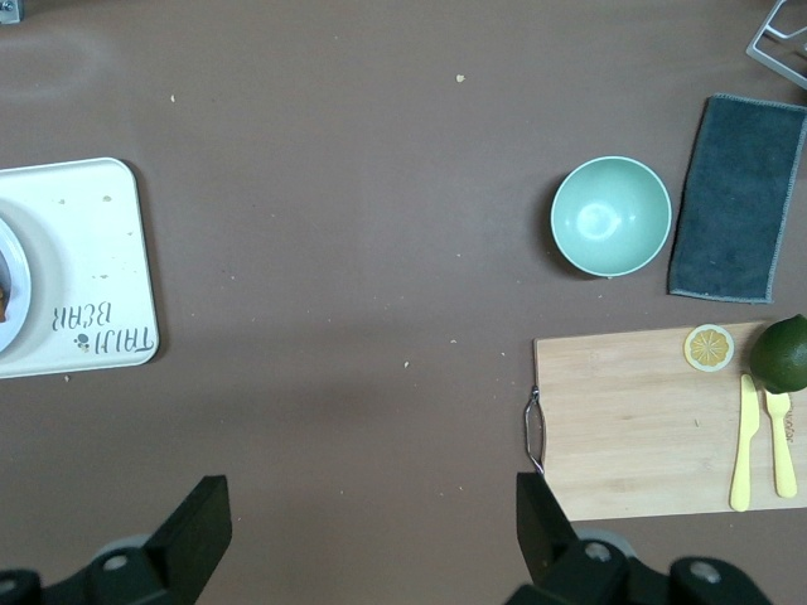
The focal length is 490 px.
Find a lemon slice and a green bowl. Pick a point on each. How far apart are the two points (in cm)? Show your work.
Lemon slice: pixel (708, 345), depth ≈ 59.0 cm
Green bowl: pixel (612, 213), depth ≈ 58.3 cm
Offset in the image plane ≈ 20.0 cm
Depth offset = 59.0 − 58.3 = 0.7 cm
Straight-line distance = √(offset in the image plane² + depth offset²) = √(20.0² + 0.7²) = 20.0 cm
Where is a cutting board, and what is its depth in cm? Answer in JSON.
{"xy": [643, 427], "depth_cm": 60.4}
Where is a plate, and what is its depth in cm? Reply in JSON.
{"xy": [15, 274], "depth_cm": 62.8}
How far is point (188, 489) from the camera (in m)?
0.651
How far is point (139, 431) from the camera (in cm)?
64.7
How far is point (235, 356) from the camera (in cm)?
63.3
